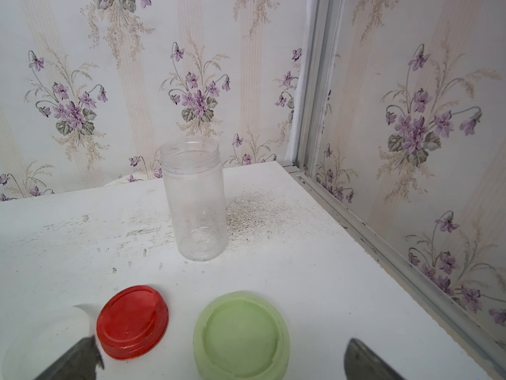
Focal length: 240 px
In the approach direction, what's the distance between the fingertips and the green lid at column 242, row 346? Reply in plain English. Along where the gripper points, the separation between its tips and the green lid at column 242, row 346 is 73 mm.
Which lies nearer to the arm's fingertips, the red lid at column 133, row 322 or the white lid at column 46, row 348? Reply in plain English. Looking at the red lid at column 133, row 322 and the white lid at column 46, row 348, the one closer to the robot's fingers is the red lid.
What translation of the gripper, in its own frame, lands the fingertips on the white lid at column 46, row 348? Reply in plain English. The hand-frame displacement from the fingertips to the white lid at column 46, row 348 is 153 mm to the left, 105 mm down and 77 mm forward.
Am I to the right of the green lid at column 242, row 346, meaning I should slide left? No.
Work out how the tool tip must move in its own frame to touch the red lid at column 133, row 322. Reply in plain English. Using the gripper's own axes, the move from the fingertips to the red lid at column 133, row 322 is 77 mm to the left, 89 mm down and 90 mm forward.
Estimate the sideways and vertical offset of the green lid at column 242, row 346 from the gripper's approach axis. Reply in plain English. To line the gripper up with the green lid at column 242, row 346 in its own frame, it should move 19 mm to the right and 94 mm down.
